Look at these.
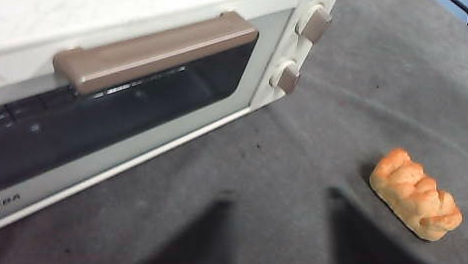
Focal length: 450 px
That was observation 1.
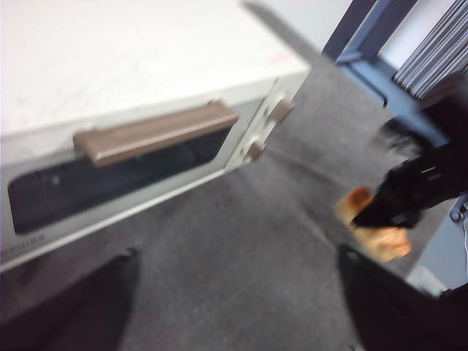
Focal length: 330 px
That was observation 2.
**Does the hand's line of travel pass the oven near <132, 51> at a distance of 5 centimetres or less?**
no

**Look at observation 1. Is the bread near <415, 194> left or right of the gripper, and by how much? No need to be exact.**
right by 14 centimetres

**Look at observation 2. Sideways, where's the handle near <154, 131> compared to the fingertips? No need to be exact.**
left by 6 centimetres

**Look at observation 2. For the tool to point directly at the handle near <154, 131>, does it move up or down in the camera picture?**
up

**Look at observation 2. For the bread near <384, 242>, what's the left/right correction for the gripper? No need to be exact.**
right by 19 centimetres

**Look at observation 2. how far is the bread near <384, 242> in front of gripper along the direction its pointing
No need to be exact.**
28 centimetres

